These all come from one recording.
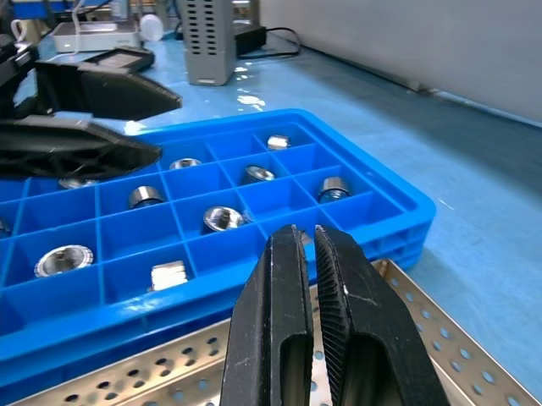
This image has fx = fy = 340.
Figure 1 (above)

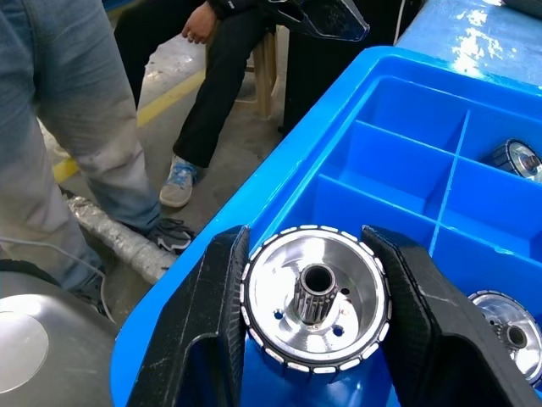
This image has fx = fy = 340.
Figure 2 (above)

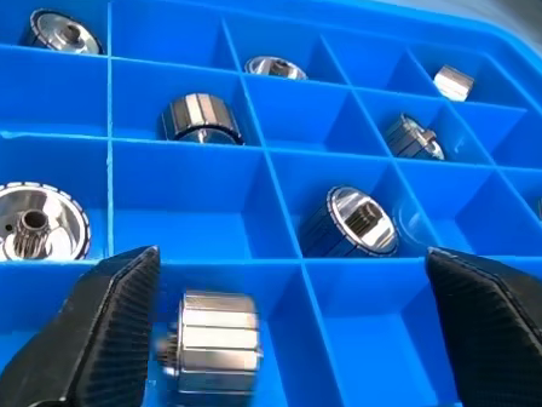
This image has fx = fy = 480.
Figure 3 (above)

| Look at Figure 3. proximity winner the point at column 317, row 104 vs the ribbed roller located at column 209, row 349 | The ribbed roller located at column 209, row 349. |
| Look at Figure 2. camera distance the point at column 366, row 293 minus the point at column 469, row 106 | -4.6 in. |
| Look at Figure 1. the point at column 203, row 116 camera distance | 20.6 in. |
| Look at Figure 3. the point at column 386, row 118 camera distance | 9.6 in. |
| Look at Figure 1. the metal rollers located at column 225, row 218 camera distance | 10.7 in. |
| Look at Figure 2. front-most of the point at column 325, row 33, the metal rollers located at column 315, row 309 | The metal rollers located at column 315, row 309. |
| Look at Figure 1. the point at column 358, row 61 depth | 30.6 in. |
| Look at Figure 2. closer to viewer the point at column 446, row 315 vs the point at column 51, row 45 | The point at column 446, row 315. |
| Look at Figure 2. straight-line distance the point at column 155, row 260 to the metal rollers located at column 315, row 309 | 33.4 in. |
